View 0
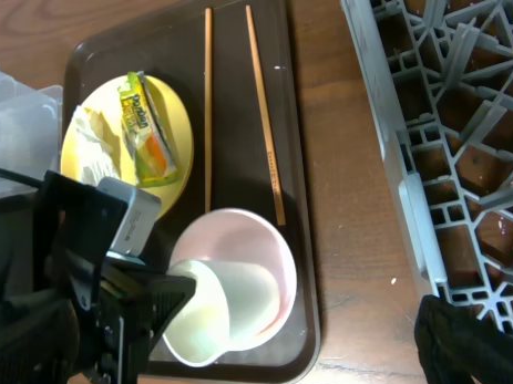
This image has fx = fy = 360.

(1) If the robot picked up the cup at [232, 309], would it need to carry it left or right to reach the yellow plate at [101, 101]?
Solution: left
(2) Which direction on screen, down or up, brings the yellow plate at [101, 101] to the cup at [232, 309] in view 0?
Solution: down
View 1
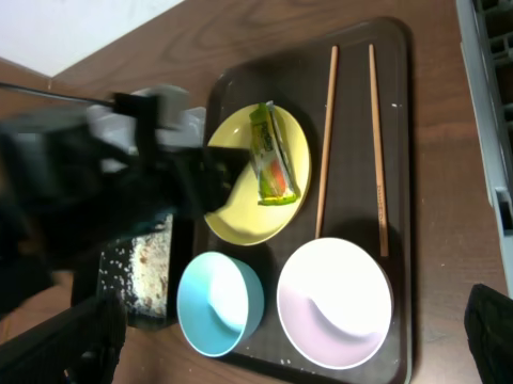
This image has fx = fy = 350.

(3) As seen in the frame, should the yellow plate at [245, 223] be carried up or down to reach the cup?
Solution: down
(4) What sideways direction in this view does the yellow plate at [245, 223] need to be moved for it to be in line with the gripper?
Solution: right
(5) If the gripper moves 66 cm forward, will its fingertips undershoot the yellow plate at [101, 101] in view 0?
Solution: no
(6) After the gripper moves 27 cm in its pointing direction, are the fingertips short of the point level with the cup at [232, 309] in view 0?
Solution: no
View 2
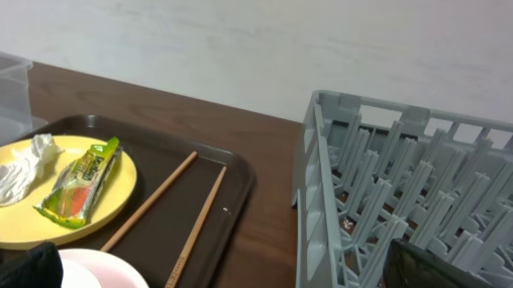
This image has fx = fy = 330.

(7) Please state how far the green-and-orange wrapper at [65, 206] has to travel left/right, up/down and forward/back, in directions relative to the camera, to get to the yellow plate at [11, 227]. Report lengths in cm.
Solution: left: 4.1 cm, down: 1.5 cm, back: 2.3 cm
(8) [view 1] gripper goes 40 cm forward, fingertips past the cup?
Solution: yes
